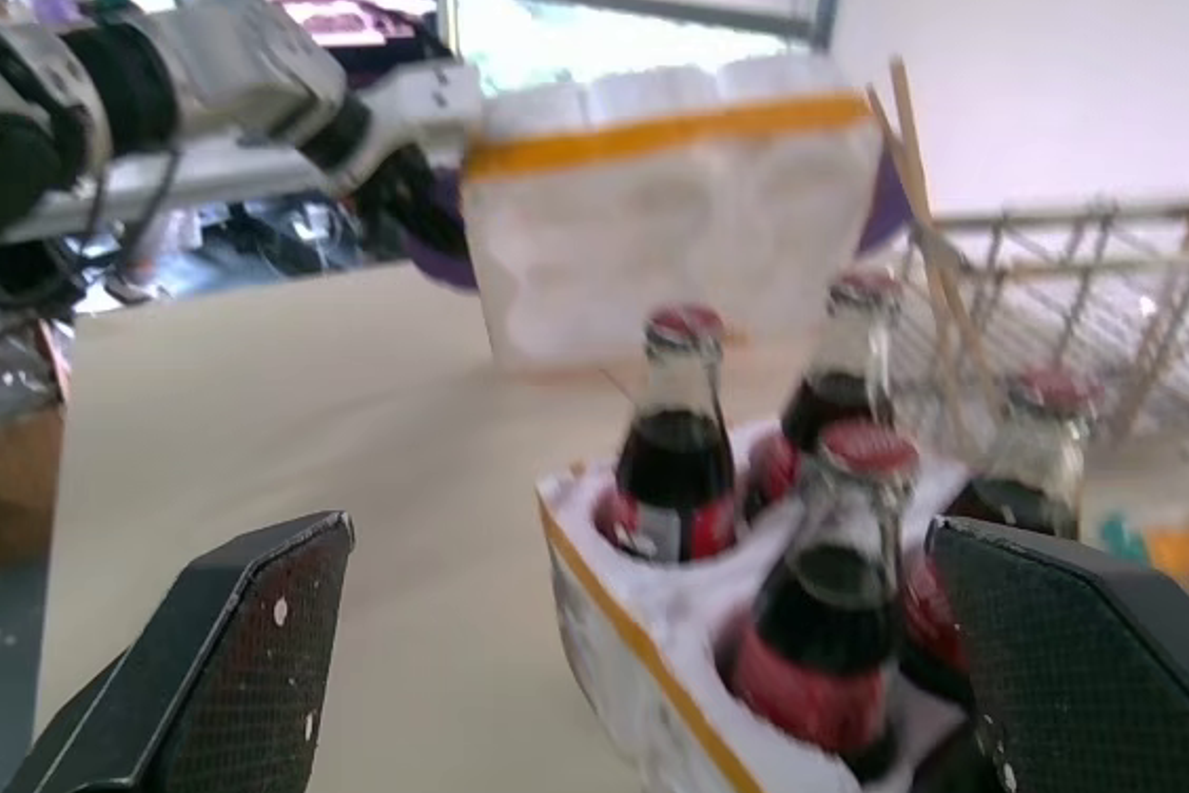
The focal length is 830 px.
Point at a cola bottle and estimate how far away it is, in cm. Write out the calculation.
Pixel: (814, 656)
Edge pixels: (760, 591), (894, 602)
Apparent size = sqrt((894 - 760)^2 + (602 - 591)^2) = 134 px
Real size: about 3.9 cm
Distance from the camera = focal length * real size / apparent size = 830 * 3.9 / 134 = 24.2 cm
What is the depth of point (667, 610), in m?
0.292
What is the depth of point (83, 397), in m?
0.673
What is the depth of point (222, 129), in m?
0.416
